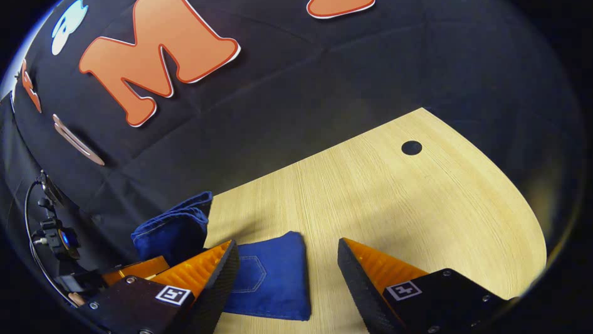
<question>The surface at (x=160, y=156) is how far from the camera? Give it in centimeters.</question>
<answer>51.8 cm or so.</answer>
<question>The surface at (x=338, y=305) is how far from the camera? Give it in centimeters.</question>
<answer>Depth: 27.3 cm.</answer>
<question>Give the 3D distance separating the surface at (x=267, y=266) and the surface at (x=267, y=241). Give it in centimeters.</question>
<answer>Approximately 7.3 cm.</answer>
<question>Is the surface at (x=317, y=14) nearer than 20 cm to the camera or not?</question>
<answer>No</answer>
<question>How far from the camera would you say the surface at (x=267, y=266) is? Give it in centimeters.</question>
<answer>39.2 cm from the camera.</answer>
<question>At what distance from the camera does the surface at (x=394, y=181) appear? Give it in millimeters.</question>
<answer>It's about 443 mm away.</answer>
